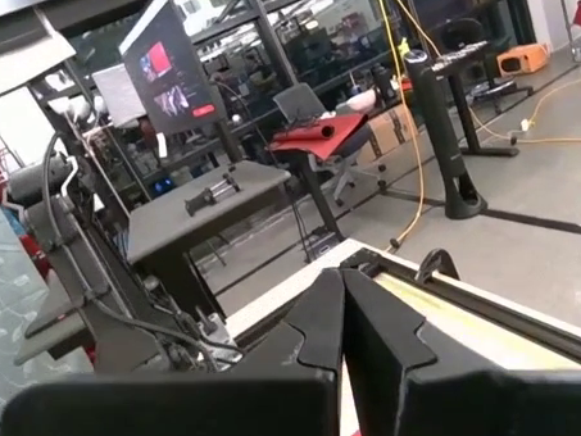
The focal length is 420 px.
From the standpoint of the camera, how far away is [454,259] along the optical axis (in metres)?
2.101

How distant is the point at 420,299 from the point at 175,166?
3.050 metres

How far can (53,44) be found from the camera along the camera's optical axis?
2945 mm

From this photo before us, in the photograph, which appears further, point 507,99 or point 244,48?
point 507,99

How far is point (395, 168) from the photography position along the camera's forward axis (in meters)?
3.691

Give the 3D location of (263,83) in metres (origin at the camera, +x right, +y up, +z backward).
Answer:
(-0.224, 1.138, -3.526)

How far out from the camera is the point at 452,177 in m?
2.455

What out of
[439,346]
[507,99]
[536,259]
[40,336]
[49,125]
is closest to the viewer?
[439,346]

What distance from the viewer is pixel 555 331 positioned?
0.452 metres

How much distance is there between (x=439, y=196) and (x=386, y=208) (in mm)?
382

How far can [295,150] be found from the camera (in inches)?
99.06

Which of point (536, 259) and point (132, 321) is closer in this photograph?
point (132, 321)

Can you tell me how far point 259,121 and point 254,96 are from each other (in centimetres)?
20.6

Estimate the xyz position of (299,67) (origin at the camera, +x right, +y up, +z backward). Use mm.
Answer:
(82, 1314, -3606)

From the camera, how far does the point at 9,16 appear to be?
2.825 m

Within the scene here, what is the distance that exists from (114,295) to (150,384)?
422 millimetres

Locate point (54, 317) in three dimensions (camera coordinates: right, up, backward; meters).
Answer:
(-0.603, -0.254, -1.087)

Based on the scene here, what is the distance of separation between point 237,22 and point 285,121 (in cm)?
88.9

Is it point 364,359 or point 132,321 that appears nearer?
point 364,359

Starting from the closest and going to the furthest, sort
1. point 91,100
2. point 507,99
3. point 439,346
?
point 439,346, point 91,100, point 507,99

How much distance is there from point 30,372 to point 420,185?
2.675 m

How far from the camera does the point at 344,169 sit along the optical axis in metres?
3.507

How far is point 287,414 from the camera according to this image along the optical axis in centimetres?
3.4
